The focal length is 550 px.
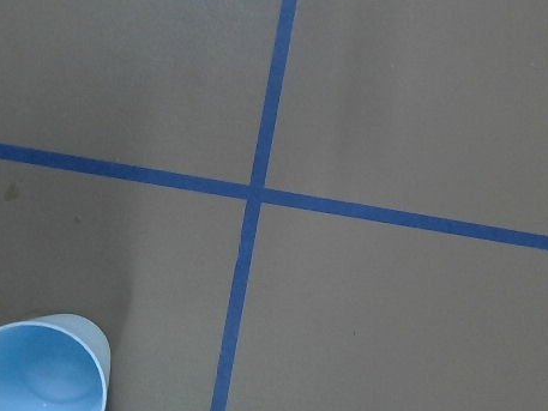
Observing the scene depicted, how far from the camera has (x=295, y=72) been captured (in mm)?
370

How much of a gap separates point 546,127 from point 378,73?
0.124m

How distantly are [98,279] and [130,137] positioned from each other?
94 millimetres

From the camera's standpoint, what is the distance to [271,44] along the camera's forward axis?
36.8 centimetres

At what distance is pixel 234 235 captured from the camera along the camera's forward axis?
363mm

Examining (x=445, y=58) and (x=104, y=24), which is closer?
(x=104, y=24)

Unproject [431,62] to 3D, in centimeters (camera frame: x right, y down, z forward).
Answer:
(10.6, -9.6, 38.4)

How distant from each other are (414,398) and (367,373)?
38 mm

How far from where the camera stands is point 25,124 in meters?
0.345

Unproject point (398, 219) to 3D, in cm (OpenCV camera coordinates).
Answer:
(8.4, 1.0, 37.8)

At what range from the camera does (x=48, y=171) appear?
1.137 feet

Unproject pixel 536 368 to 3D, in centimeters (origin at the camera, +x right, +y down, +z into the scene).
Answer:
(18.3, 11.4, 39.1)

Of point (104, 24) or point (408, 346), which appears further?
point (408, 346)

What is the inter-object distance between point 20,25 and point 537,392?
1.392 feet

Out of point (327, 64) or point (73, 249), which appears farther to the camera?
point (327, 64)

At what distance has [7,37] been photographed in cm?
34.5

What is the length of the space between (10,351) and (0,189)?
0.333 feet

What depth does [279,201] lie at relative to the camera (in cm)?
36.7

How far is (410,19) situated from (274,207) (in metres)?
0.157

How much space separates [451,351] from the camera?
0.383 metres

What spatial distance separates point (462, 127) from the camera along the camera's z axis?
1.267 feet
